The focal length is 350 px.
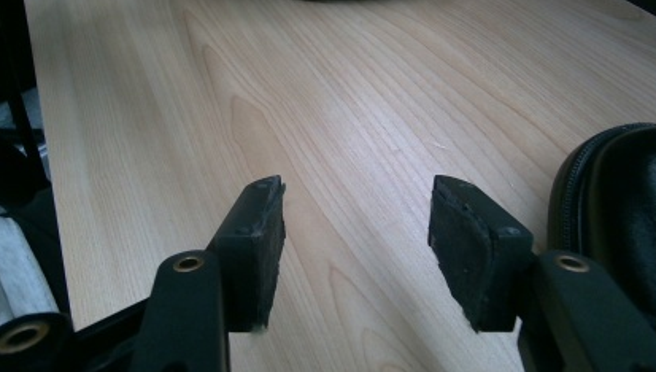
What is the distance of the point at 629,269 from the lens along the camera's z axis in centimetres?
10.7

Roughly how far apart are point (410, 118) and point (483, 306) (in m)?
0.132

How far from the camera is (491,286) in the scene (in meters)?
0.075

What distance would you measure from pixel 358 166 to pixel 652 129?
0.387 ft

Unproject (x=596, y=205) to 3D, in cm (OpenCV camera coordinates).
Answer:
(9.3, 0.7, 11.9)

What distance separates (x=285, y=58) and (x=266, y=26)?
0.122 feet

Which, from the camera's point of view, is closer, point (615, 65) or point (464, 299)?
point (464, 299)

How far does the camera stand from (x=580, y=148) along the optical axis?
0.444ft

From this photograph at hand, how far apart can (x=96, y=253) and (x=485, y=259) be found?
0.659 feet

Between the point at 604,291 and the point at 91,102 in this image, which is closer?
the point at 604,291

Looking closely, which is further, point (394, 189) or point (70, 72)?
point (70, 72)

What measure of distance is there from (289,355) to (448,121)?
0.463 feet

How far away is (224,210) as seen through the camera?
0.187 metres

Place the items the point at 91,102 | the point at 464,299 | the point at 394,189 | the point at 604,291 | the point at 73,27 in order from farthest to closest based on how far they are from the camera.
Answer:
the point at 73,27 > the point at 91,102 > the point at 394,189 > the point at 464,299 > the point at 604,291

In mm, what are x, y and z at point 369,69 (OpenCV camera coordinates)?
(26, -72, 212)

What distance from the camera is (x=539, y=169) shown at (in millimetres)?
166

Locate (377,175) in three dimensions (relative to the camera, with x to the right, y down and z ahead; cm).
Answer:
(2.6, -0.5, 18.0)

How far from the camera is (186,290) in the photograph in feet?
0.207

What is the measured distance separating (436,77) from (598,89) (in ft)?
0.271

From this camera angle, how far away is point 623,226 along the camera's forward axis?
11.2 centimetres

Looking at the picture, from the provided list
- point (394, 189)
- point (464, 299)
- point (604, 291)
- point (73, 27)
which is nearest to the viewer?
point (604, 291)

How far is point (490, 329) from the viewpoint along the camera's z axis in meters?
0.078

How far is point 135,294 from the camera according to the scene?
0.175 m
